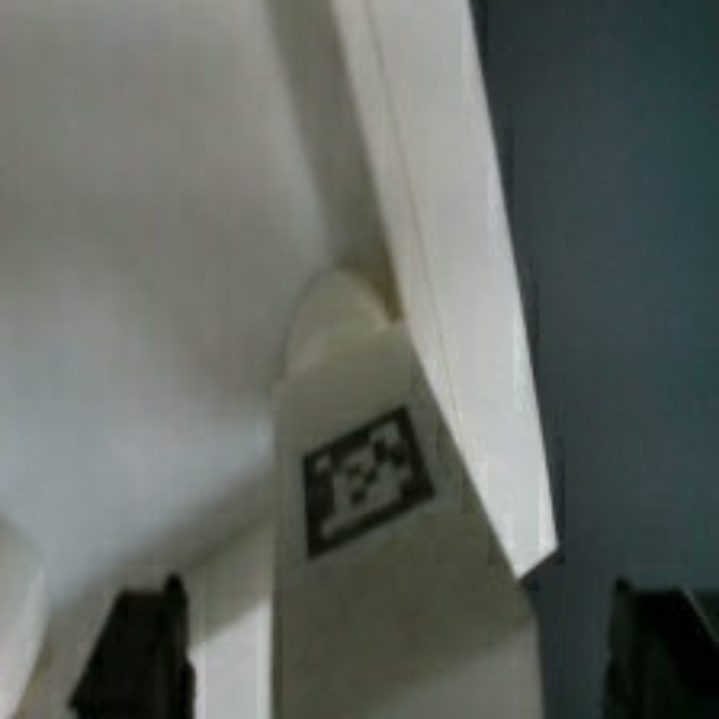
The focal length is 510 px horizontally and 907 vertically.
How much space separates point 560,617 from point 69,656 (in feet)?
0.54

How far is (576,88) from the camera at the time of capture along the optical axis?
14.5cm

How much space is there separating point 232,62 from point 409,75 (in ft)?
0.16

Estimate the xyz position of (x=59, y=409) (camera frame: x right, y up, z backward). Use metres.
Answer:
(-0.085, -0.009, -0.142)

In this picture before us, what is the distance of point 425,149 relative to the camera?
0.11 meters

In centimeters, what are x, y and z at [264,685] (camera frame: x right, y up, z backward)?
(-2.7, -5.0, -13.7)

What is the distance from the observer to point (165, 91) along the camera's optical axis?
0.13 metres

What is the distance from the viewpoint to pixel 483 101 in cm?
11.4

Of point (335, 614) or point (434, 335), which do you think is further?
point (434, 335)

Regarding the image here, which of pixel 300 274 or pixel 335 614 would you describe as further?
pixel 300 274

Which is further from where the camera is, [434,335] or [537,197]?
[537,197]

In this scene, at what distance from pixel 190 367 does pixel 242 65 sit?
4.9 centimetres

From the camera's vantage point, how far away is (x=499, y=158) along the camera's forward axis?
0.15m

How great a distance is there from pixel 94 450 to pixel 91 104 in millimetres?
55

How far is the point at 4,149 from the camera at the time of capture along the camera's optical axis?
0.418 feet

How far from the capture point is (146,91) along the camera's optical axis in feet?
0.42

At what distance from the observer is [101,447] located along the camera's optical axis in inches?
5.75

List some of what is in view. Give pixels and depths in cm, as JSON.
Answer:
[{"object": "leg", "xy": [386, 515], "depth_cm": 7.6}]
